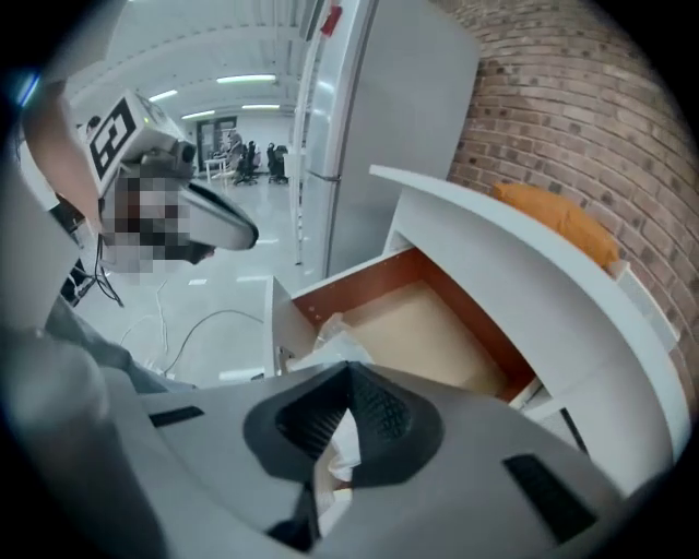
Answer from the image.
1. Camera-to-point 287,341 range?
About 20.9 cm.
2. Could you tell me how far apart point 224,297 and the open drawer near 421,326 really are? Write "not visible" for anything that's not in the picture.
About 125.1 cm.
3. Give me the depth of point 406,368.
About 25.2 cm.
